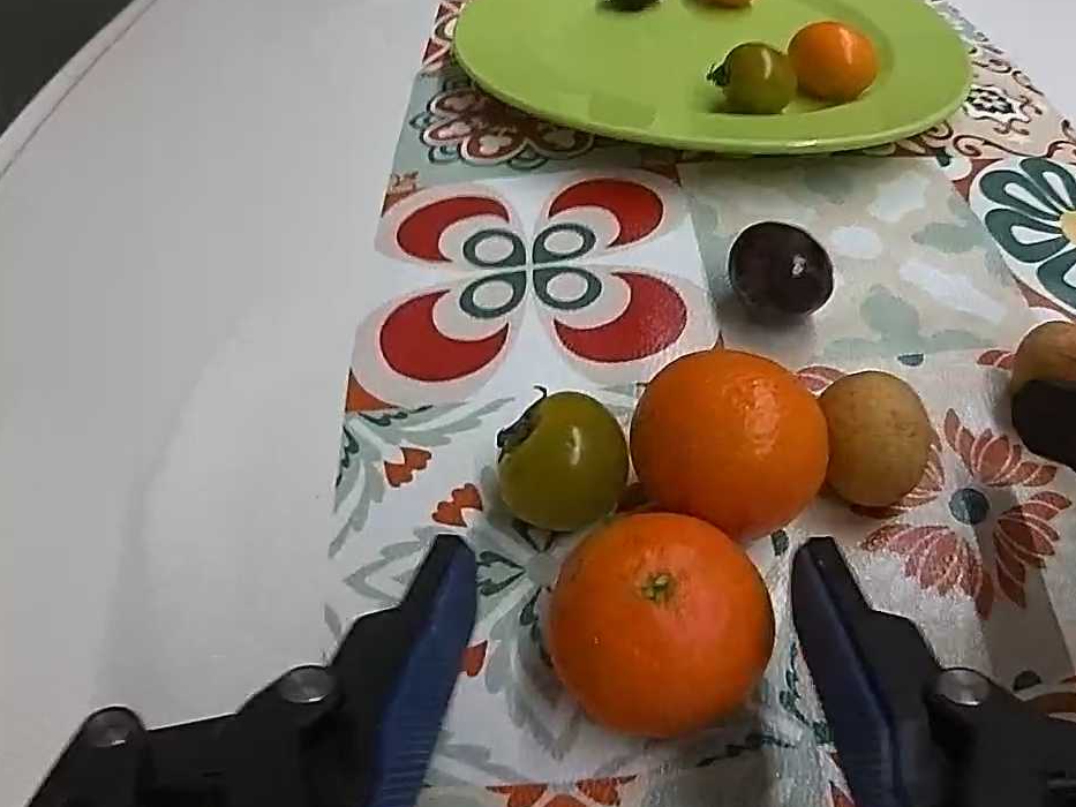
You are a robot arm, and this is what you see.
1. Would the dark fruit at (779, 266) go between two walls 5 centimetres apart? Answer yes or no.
Yes
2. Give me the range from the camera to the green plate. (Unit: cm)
It's roughly 27.8 centimetres from the lens.
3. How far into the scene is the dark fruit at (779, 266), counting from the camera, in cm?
It's roughly 17.4 centimetres from the lens.
